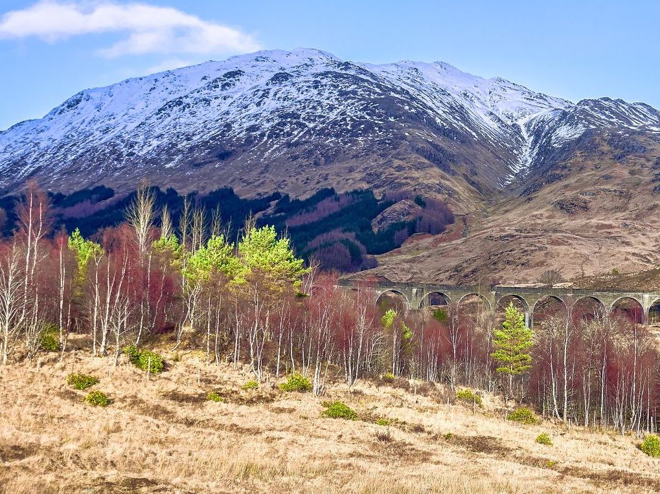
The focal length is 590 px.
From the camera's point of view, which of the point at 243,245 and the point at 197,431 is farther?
the point at 243,245

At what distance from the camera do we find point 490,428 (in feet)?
133

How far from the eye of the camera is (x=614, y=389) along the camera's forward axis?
60261 mm

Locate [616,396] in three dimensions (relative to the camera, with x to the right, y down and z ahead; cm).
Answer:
(2725, 1420, 5564)

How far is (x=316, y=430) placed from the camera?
104 feet

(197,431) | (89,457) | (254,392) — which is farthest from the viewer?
(254,392)

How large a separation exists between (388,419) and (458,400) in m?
20.2

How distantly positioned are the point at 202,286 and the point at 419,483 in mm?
36656

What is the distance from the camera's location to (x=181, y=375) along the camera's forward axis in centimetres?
4306

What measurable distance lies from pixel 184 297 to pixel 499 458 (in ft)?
122

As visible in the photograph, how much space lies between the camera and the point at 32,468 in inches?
697

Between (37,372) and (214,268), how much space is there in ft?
66.1

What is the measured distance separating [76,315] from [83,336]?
14.0 feet

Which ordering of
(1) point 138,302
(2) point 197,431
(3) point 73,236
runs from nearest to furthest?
(2) point 197,431 < (1) point 138,302 < (3) point 73,236

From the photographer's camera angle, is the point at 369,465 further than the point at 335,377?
No

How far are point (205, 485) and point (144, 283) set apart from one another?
36972 millimetres

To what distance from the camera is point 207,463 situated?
2072 centimetres

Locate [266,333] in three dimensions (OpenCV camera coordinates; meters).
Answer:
(-6.15, 8.44, 56.66)

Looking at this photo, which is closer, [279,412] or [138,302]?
[279,412]

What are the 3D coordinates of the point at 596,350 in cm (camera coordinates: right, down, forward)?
(2882, 1117, 6326)

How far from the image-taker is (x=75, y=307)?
2157 inches

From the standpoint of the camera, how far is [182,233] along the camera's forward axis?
73.8m

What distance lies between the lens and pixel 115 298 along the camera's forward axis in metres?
47.6
